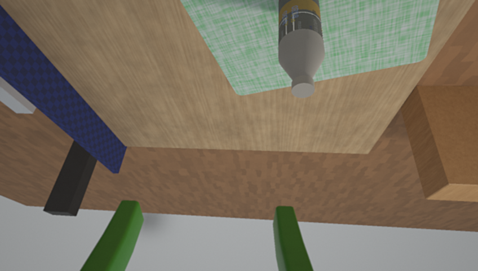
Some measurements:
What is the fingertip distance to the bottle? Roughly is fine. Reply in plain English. The distance from the fingertips to the bottle is 30cm.
